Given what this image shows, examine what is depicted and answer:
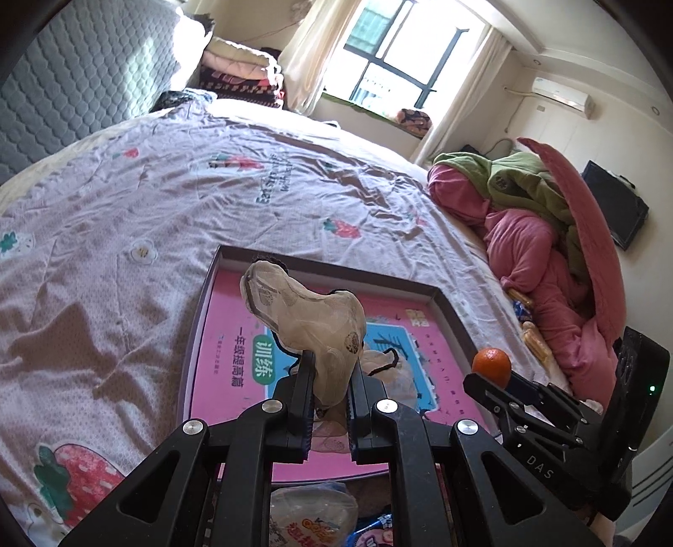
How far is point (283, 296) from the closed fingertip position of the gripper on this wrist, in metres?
0.043

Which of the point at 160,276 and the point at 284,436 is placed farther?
the point at 160,276

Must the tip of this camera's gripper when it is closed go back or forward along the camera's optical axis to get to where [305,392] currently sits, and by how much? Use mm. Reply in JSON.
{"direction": "back", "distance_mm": 48}

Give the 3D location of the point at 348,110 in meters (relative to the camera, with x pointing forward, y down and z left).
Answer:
(2.254, -1.873, -0.163)

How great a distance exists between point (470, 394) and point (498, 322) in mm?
335

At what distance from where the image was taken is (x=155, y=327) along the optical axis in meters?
0.187

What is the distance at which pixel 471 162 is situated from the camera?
34.90 inches

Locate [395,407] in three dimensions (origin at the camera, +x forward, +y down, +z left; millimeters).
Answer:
(76, 38, -20)

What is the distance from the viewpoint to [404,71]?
2452 mm

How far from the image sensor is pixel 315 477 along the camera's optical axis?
0.151 metres

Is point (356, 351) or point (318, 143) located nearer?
point (356, 351)

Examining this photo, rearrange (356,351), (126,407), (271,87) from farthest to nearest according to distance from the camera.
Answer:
1. (271,87)
2. (126,407)
3. (356,351)

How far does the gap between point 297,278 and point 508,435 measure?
0.259 m

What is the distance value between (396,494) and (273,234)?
0.356 m

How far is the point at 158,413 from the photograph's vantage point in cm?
14.2

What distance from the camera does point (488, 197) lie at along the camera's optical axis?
811mm

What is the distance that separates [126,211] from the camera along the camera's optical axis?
251mm

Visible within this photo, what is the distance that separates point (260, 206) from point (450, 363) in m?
0.364

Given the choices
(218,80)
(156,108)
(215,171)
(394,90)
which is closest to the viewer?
(215,171)

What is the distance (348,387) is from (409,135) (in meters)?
3.154

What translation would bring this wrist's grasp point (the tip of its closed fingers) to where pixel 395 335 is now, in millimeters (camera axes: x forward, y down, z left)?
(167, 20, -74)

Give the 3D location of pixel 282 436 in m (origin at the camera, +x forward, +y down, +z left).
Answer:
(0.068, 0.044, 0.015)

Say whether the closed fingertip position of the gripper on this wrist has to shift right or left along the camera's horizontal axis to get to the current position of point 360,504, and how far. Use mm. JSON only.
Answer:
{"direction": "right", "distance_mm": 21}

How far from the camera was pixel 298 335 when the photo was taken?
10.4 cm

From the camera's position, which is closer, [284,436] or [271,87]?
[284,436]

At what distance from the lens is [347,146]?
1009 mm

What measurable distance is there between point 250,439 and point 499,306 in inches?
20.94
